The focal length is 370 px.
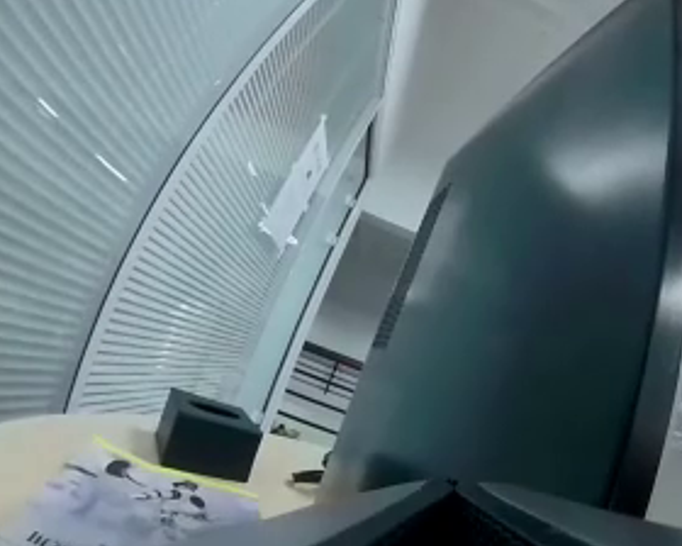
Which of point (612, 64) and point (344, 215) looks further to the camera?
point (344, 215)

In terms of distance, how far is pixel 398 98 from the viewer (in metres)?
2.405

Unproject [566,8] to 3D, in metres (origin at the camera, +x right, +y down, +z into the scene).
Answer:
(1.366, -1.841, 1.884)

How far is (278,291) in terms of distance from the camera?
1.810m

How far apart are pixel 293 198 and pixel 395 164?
5.521 feet

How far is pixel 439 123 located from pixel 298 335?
2025 mm

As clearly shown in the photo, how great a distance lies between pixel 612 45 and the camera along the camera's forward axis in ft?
0.557

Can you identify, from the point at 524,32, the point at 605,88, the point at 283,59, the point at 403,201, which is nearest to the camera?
the point at 605,88

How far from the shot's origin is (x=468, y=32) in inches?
95.12

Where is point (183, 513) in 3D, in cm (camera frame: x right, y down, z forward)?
(-15.3, 20.8, 30.0)

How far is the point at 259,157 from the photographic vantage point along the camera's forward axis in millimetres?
1127

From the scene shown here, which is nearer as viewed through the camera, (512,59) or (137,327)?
(137,327)

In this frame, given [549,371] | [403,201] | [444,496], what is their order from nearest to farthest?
1. [444,496]
2. [549,371]
3. [403,201]

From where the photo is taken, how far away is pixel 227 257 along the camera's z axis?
46.86 inches

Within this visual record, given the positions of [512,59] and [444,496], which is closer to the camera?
[444,496]

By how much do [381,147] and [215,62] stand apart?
2.062 meters

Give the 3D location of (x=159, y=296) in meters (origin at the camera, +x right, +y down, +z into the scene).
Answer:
(-0.439, 0.050, 0.901)

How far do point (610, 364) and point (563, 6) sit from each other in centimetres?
288.4

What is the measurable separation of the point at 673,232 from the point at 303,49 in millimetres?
1177

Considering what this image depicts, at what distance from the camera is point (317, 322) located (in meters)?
3.087

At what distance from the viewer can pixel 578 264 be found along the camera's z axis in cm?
13.0

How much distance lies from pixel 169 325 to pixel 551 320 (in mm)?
1022

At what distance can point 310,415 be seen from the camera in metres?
2.984
